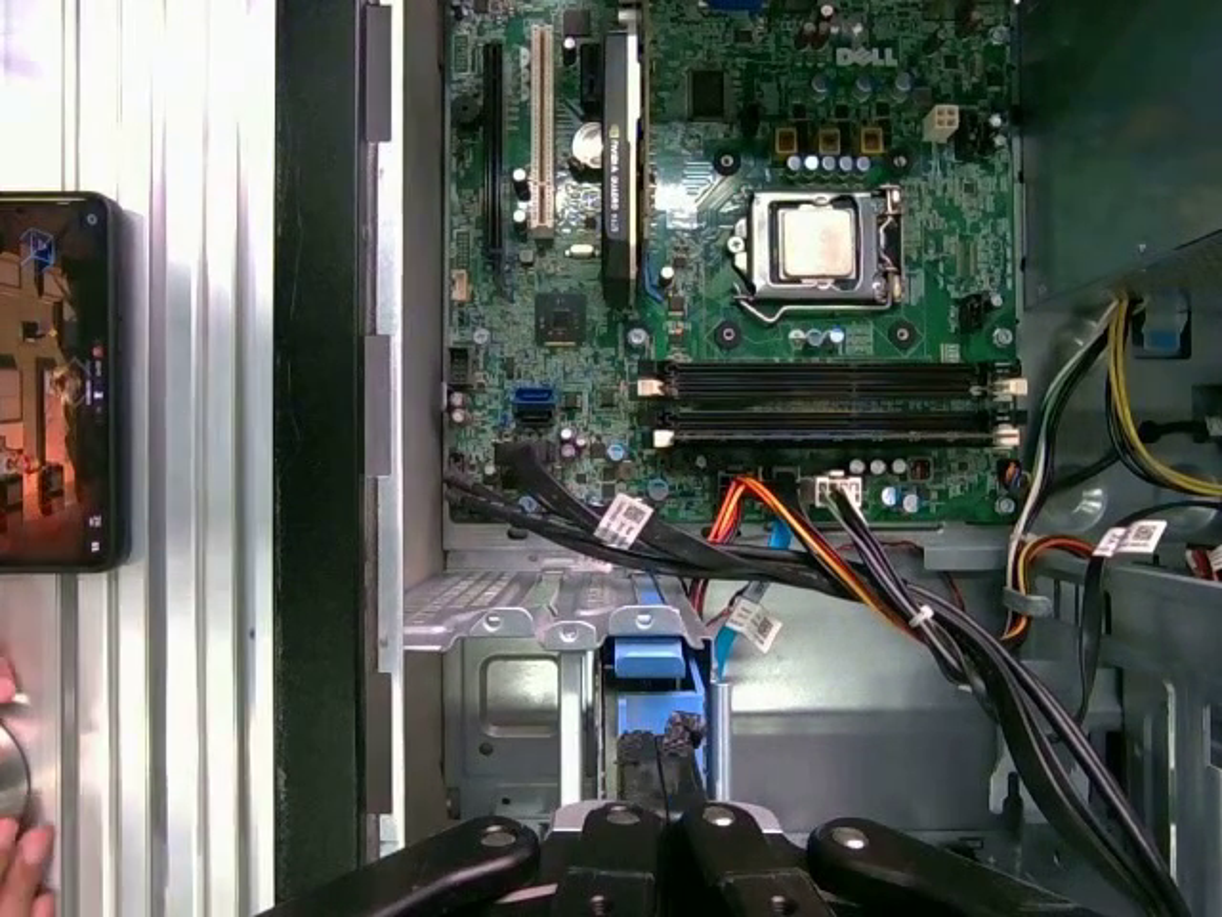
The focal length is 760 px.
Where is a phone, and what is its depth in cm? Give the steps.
Position in the image: (50, 383)
Edge pixels: (60, 193), (60, 570)
Apparent span = 570 - 193 = 377 px
Real span ≈ 16.4 cm
Depth = focal length × real span / apparent span = 760 × 16.4 / 377 = 33.1 cm
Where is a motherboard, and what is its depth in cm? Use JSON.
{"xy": [747, 251], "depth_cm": 32.0}
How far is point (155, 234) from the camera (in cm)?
33.8
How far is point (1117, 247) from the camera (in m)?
0.270
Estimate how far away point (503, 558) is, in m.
0.329
